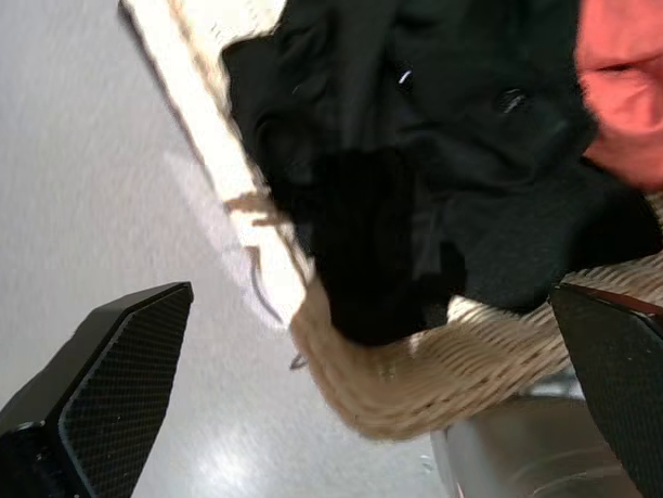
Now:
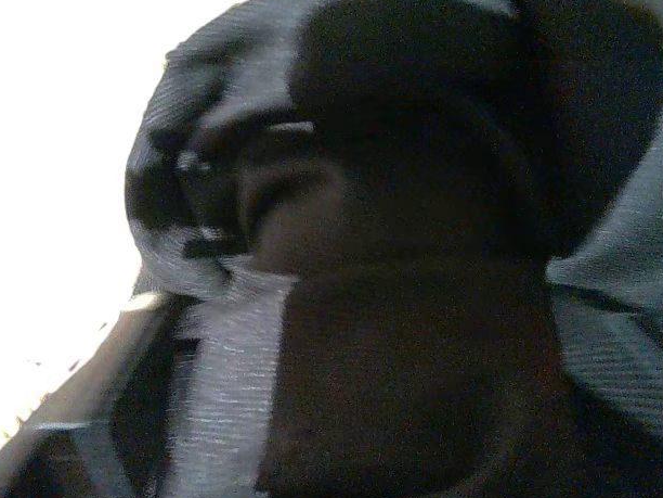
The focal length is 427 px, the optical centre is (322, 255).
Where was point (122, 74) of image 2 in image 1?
out of view
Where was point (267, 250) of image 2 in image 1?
out of view
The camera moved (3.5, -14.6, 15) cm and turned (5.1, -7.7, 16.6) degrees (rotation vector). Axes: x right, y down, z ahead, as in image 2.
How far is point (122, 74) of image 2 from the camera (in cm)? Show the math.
Same point in image 1: out of view, so can't triangulate
Depth by eye: about 12.0 cm
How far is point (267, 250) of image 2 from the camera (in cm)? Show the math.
Same point in image 1: out of view, so can't triangulate
Depth by eye: about 8.3 cm
